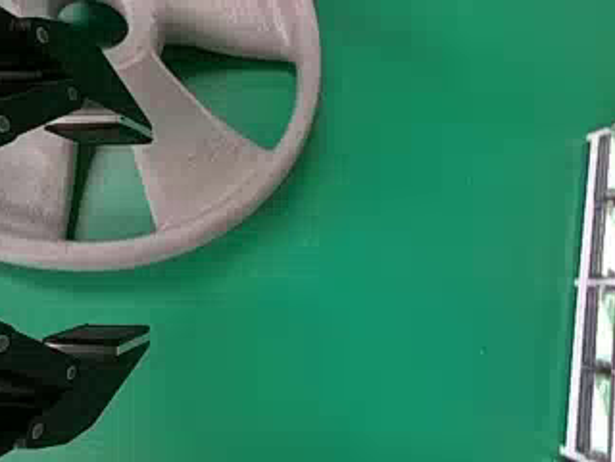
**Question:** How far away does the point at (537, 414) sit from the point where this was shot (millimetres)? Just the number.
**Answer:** 373

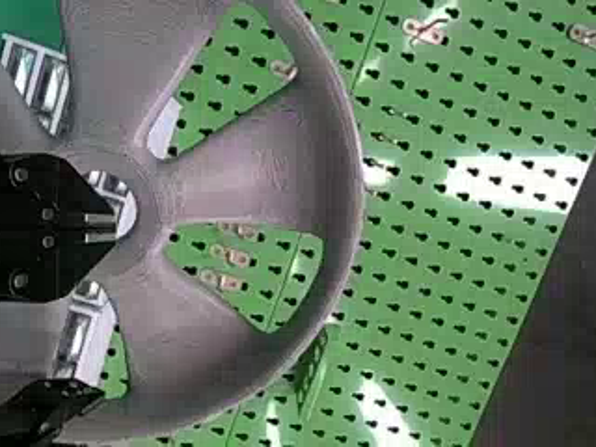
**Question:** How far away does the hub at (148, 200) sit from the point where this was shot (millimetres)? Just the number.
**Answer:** 210

